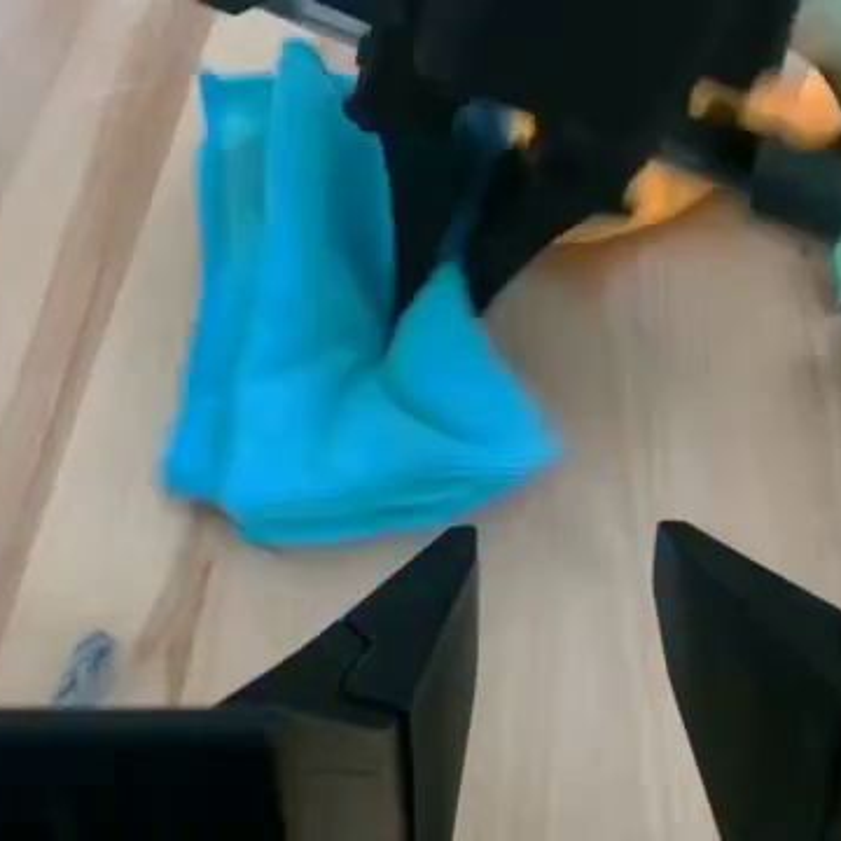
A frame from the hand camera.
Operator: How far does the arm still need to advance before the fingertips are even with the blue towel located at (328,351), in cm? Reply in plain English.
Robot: Counting only the direction the gripper points, the blue towel located at (328,351) is ahead of the jaw tips by 11.8 centimeters.
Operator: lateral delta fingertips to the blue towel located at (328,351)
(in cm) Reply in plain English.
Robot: Compared with the fingertips, the blue towel located at (328,351) sits off to the side by 5.8 centimeters left.
